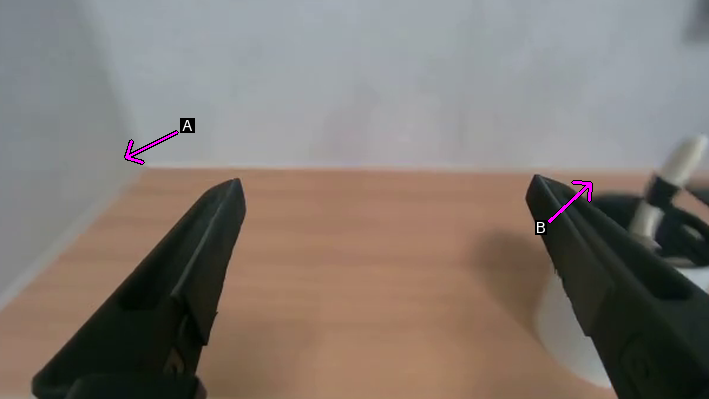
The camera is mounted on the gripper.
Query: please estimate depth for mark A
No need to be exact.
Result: 936 millimeters.
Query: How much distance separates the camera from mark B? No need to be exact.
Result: 920 millimeters.
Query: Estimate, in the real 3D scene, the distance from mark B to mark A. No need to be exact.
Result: 1137 millimeters.
